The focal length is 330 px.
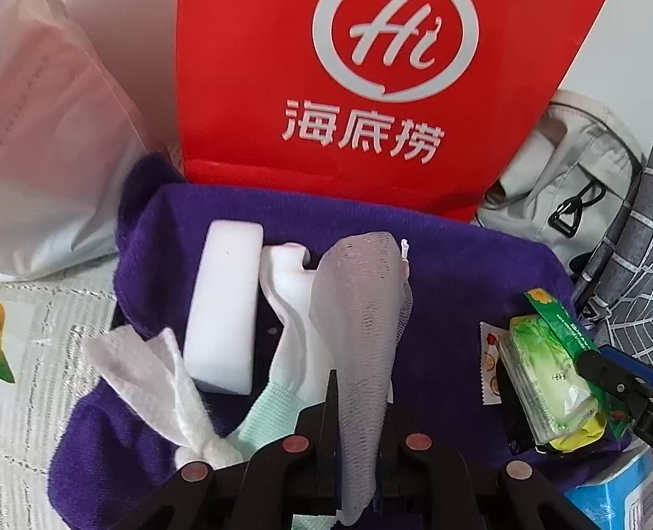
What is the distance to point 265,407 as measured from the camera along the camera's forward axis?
13.1cm

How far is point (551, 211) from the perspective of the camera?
235 mm

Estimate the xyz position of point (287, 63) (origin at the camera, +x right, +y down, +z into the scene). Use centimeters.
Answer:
(-2.2, -10.5, 14.4)

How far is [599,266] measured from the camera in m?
0.223

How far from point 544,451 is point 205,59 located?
1.011ft

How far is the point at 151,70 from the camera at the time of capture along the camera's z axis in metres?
0.206

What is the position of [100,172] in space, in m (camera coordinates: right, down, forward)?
(-0.138, -0.060, 0.157)

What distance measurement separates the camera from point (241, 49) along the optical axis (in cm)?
13.6

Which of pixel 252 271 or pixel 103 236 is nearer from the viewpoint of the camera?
pixel 252 271

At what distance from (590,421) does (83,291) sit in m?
0.353

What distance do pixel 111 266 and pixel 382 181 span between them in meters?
0.196

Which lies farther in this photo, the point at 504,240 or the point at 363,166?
the point at 504,240

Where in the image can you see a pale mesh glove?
[359, 311]

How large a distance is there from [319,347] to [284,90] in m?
0.134

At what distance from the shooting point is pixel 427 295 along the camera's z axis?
0.740 ft

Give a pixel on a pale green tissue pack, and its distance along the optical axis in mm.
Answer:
(543, 385), 143 mm

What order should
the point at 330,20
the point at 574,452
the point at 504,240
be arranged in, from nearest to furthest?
the point at 330,20
the point at 574,452
the point at 504,240

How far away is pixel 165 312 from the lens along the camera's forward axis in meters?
0.170

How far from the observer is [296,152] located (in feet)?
0.626
